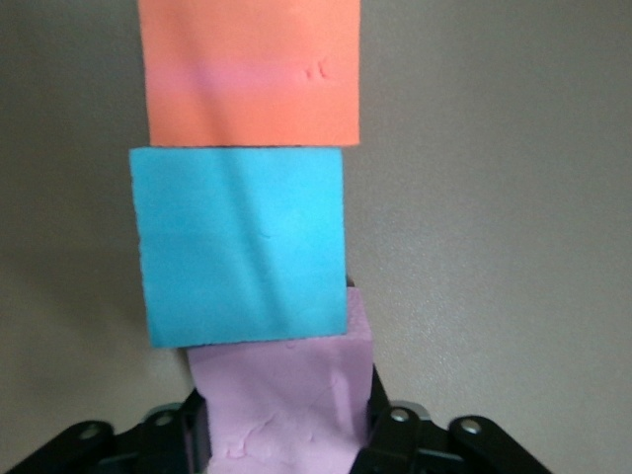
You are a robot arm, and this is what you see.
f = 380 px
(1) From where this photo was taken, how far away is pixel (585, 174)?
A) 35 cm B) 9 cm C) 18 cm D) 5 cm
Solution: C)
(2) Depth ordering question: pixel (317, 384) in front of pixel (391, 280) relative to the camera?
A) Yes B) No
Solution: A)
(3) Tell me: pixel (313, 183) or pixel (403, 342), which is nearer the camera?
A) pixel (403, 342) B) pixel (313, 183)
Solution: B)
(4) Check whether pixel (392, 452) lies at a greater depth than pixel (70, 127).
A) Yes B) No
Solution: B)
(5) From pixel (392, 452), how far is pixel (313, 183)?
A) 7 cm B) 11 cm C) 17 cm
Solution: A)
(6) How far from pixel (391, 280) is pixel (403, 342)? [cm] No need to be exact.
Solution: 3 cm.
